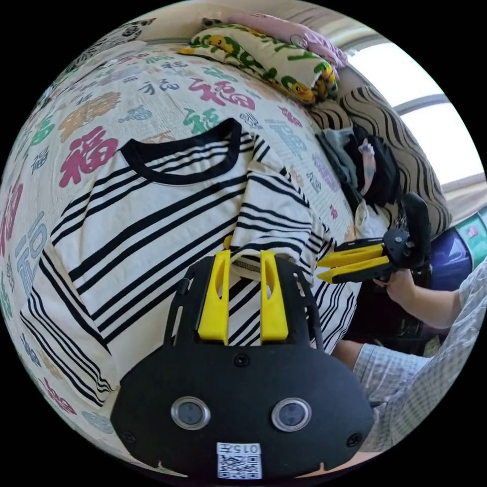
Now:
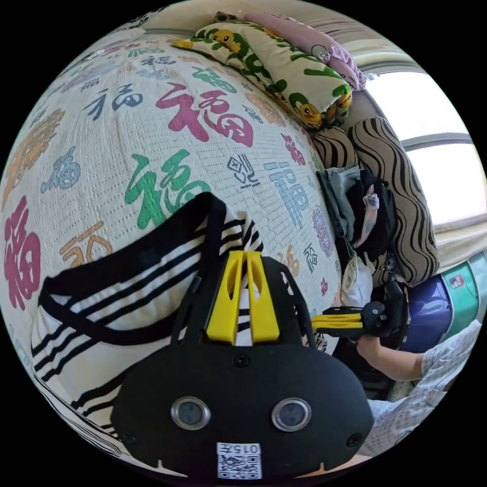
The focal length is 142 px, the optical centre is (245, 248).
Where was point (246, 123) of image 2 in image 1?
[249, 98]
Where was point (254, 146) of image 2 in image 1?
[256, 110]
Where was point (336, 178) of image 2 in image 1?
[331, 135]
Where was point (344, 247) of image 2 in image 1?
[351, 192]
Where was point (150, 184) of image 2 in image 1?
[197, 119]
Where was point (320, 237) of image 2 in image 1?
[322, 173]
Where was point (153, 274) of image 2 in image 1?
[200, 150]
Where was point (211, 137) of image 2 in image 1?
[227, 104]
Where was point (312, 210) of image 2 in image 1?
[311, 154]
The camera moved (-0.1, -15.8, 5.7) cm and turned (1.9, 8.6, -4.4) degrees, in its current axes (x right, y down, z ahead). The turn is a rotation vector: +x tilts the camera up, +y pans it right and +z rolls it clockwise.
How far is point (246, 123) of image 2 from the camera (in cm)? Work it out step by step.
Match in image 1: (249, 98)
Lens distortion: too large to triangulate
Depth by eye ≈ 20.9 cm
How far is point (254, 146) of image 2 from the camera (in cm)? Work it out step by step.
Match in image 1: (256, 110)
Lens distortion: too large to triangulate
Depth by eye ≈ 20.9 cm
